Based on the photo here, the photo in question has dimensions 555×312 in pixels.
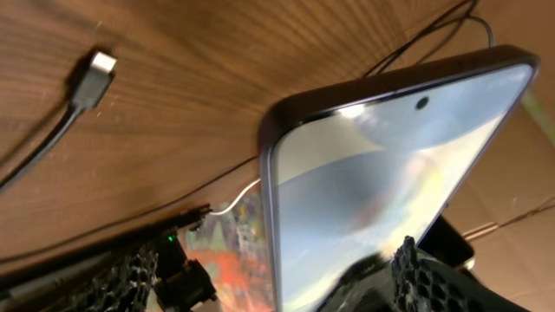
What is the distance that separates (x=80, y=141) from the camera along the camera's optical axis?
16.2 cm

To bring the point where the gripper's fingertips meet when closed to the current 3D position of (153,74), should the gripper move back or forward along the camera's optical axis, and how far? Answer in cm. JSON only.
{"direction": "forward", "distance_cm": 4.8}

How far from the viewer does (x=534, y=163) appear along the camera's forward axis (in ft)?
2.479

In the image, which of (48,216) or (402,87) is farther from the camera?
(48,216)

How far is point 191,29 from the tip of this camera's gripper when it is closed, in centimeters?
10.5

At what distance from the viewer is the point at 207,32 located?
0.136 metres

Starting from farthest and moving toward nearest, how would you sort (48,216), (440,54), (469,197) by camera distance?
1. (469,197)
2. (440,54)
3. (48,216)

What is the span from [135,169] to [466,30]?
1.606 feet

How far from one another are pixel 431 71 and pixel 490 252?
98.3cm

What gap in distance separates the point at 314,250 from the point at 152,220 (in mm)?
440

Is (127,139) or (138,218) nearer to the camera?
(127,139)

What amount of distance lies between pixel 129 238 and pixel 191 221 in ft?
0.402

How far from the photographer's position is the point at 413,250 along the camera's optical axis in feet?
0.290

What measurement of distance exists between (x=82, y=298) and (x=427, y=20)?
0.344 metres

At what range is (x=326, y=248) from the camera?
104 mm

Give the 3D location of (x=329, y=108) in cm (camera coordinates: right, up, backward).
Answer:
(1.1, 1.0, -6.1)

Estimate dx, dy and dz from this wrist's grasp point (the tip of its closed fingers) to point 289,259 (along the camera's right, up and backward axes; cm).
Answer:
(0.5, -0.3, -0.4)

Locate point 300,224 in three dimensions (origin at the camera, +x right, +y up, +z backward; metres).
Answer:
(0.007, -0.021, -0.087)

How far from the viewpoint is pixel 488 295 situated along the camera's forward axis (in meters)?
0.061

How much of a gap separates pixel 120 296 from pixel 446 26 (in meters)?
0.415

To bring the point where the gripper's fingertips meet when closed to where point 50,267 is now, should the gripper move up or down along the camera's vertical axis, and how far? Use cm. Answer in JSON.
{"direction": "down", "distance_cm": 11.7}

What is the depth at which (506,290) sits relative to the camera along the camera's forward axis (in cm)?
79.7

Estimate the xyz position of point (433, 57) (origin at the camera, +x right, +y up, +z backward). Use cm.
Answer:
(26.1, 16.7, -47.1)

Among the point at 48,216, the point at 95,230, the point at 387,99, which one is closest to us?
the point at 387,99

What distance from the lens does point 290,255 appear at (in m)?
0.098

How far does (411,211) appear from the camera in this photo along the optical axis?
0.109 m

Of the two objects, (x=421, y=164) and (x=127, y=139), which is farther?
(x=127, y=139)
